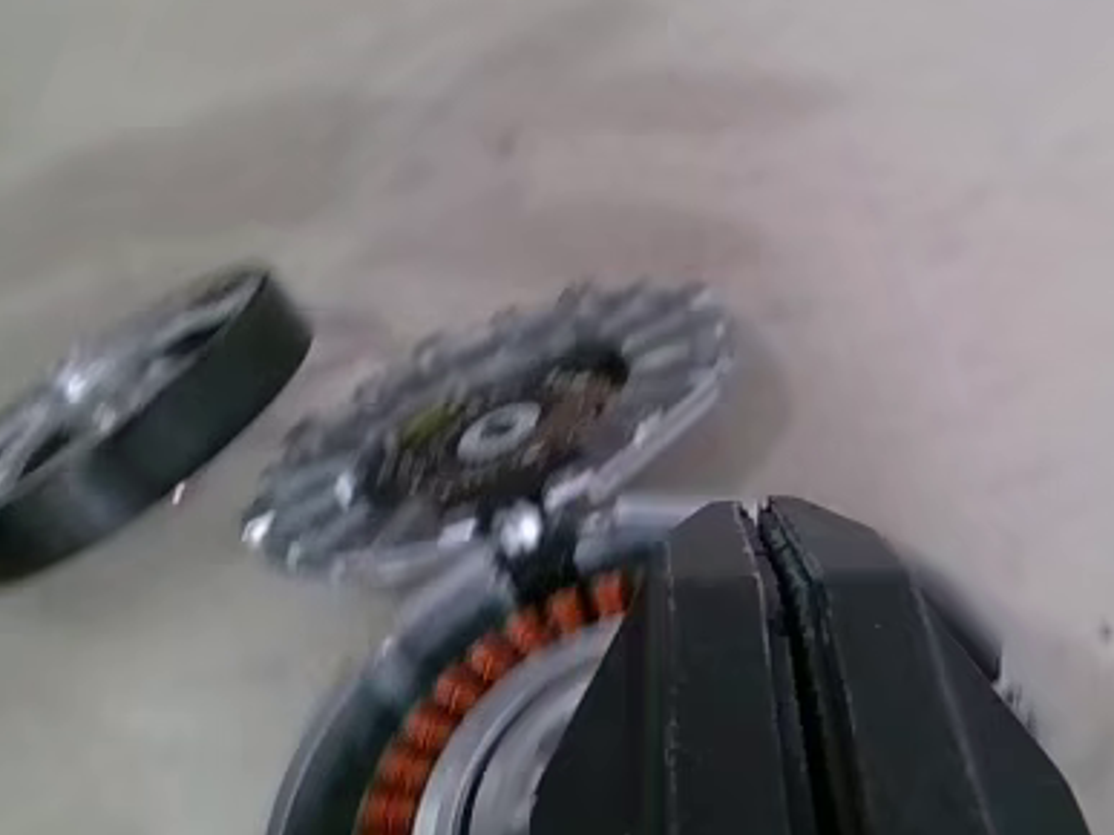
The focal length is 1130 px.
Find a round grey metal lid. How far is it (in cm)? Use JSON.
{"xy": [542, 407], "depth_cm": 17.5}
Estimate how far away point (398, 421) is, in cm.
18.4
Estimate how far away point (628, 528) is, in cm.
15.0
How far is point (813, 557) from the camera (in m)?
0.08
